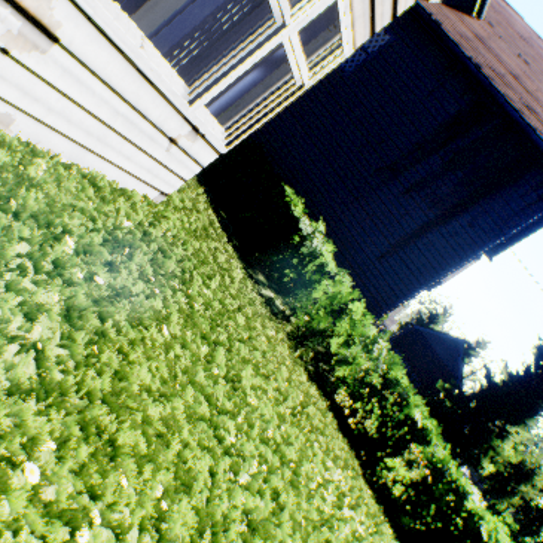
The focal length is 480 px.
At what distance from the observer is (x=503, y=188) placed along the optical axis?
1284 centimetres

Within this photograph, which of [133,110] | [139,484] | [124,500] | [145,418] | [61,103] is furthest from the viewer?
[133,110]

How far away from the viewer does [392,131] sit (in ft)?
44.4

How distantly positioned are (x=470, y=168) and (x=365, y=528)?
9782 millimetres

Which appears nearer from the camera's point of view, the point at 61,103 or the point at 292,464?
the point at 61,103

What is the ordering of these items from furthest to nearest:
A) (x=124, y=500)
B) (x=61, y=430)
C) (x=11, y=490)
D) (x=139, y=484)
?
(x=139, y=484)
(x=124, y=500)
(x=61, y=430)
(x=11, y=490)

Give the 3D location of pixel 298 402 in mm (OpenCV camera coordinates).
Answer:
(329, 1773, 6491)

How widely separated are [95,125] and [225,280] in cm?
319

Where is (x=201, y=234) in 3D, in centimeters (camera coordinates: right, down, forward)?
(-98, -51, 646)

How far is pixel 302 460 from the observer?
512 cm

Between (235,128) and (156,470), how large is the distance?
3.45 metres

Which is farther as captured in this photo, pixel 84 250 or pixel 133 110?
pixel 133 110

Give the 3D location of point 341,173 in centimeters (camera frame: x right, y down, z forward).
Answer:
(188, -275, 1370)

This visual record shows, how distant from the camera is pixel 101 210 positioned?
3.59 metres

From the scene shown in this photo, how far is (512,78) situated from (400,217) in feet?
16.5

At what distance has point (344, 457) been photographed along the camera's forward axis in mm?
7523

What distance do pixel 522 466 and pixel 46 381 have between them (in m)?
38.6

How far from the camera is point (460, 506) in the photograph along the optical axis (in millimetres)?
8485

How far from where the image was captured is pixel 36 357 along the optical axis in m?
2.14

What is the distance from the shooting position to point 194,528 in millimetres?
2700

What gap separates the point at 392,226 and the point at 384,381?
531 cm

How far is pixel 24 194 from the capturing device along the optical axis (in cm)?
269

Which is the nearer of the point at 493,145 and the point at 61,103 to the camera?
the point at 61,103
